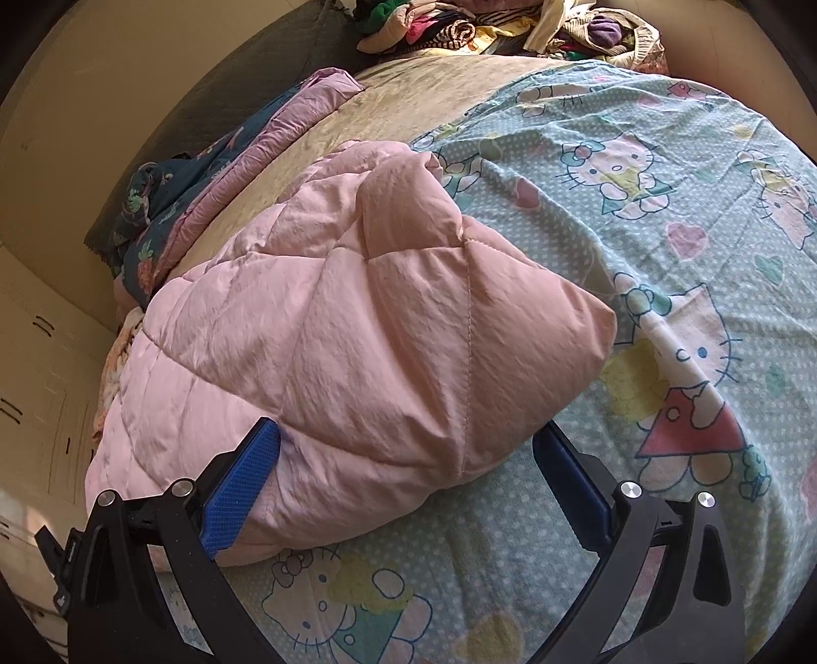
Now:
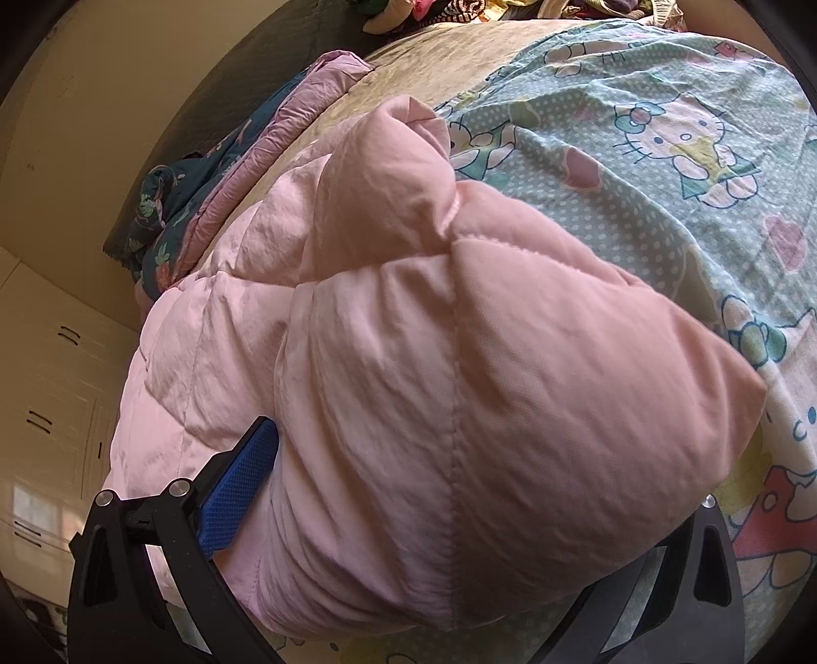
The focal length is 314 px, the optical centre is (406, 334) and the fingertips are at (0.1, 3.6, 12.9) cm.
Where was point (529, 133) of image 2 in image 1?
[492, 165]
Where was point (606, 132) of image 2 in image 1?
[552, 165]
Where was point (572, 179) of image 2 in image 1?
[520, 201]
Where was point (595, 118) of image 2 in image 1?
[545, 154]
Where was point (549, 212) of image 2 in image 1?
[500, 225]
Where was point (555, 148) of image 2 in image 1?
[509, 178]
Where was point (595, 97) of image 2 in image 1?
[548, 137]
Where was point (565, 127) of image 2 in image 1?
[521, 161]
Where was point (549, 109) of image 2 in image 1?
[511, 146]
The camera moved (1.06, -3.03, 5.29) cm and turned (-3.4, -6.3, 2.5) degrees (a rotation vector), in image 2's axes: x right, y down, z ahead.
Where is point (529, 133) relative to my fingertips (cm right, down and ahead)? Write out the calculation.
Match in image 1: (492, 165)
Lens distortion: too large to triangulate
Depth ~ 16.7 cm
Right of the camera ~ 8.3 cm
Down from the camera ~ -13.6 cm
Offset = (right, down, depth) - fingertips = (8.3, -13.6, 16.7) - (0.1, 3.6, 12.9) = (8.2, -17.2, 3.8) cm
Is that point where the fingertips would close? no
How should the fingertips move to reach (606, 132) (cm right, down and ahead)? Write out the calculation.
Match in image 1: (552, 165)
Lens distortion: too large to triangulate
Depth ~ 13.6 cm
Right of the camera ~ 12.6 cm
Down from the camera ~ -12.8 cm
Offset = (right, down, depth) - fingertips = (12.6, -12.8, 13.6) - (0.1, 3.6, 12.9) = (12.5, -16.4, 0.7) cm
Is that point where the fingertips would close? no
